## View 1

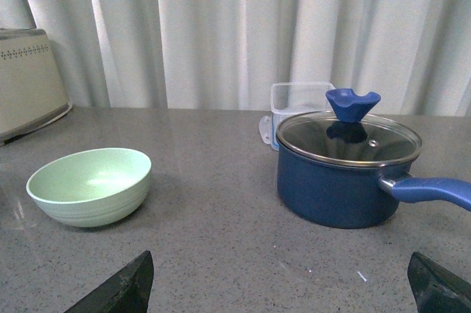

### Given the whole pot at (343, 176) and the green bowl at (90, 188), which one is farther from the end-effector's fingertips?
green bowl

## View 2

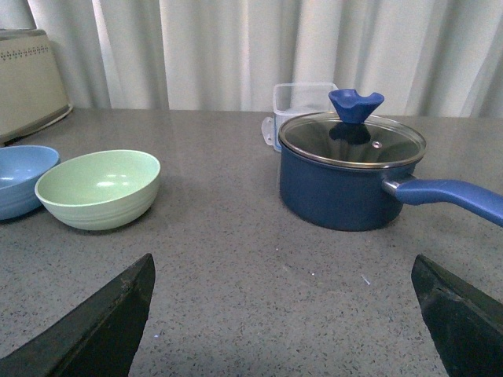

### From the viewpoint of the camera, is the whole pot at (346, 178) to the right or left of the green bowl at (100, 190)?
right

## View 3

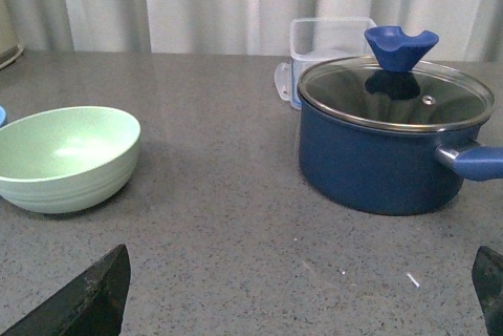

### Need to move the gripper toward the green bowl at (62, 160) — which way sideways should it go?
left

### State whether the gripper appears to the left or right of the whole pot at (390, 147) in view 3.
left

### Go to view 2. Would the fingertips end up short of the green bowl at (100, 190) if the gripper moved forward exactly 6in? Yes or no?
yes

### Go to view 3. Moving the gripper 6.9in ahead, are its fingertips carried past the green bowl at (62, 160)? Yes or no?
no

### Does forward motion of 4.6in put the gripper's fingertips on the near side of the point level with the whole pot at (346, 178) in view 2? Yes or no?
yes

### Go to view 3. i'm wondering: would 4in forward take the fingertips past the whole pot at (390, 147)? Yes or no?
no

